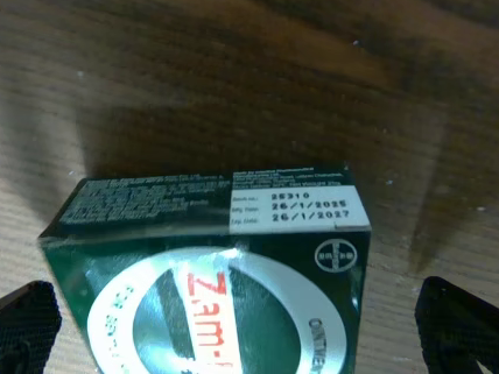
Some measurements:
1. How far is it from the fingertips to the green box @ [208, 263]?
~2.9 cm
